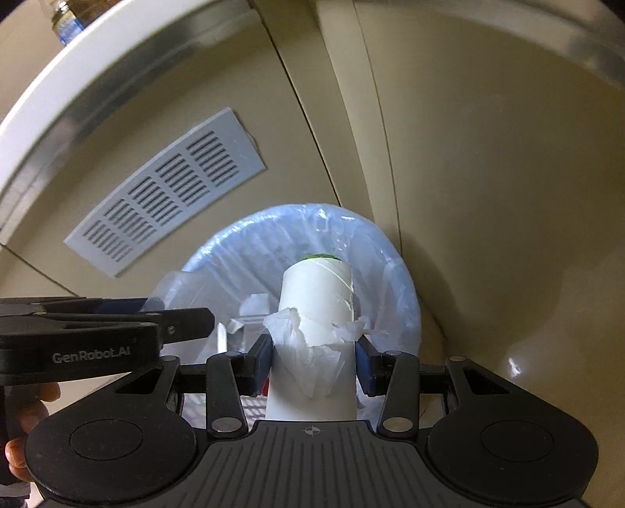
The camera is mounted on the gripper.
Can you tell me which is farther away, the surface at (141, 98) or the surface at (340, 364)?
I think the surface at (141, 98).

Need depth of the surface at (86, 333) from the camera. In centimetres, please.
The depth is 8 centimetres.

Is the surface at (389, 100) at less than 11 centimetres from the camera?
no

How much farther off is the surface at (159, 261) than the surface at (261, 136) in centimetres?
Around 6 centimetres deeper.

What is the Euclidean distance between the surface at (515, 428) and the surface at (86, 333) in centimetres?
14 centimetres

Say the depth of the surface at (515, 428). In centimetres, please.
It's about 5 centimetres away.

